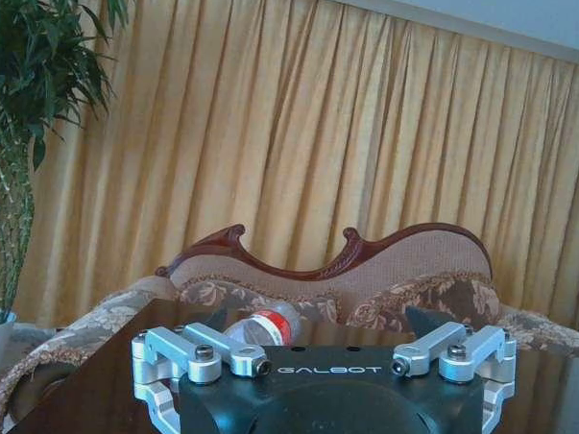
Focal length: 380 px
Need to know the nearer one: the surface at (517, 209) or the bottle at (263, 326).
bottle at (263, 326)
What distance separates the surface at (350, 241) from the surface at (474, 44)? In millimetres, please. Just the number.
1708
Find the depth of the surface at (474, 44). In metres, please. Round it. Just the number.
2.53
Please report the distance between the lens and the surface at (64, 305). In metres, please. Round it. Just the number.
2.24
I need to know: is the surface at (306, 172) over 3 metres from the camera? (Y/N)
N.
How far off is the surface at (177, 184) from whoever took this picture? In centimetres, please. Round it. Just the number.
231
